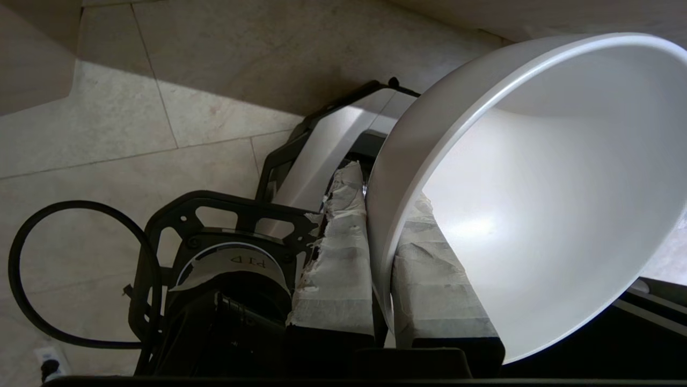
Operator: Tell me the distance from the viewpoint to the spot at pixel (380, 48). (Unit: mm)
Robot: About 894 millimetres.
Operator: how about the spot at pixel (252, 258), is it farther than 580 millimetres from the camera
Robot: no
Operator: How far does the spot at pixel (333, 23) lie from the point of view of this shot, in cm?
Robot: That's 84.8 centimetres.
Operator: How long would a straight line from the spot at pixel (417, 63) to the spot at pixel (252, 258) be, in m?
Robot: Roughly 0.823 metres.
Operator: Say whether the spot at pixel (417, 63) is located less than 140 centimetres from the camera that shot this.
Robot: yes
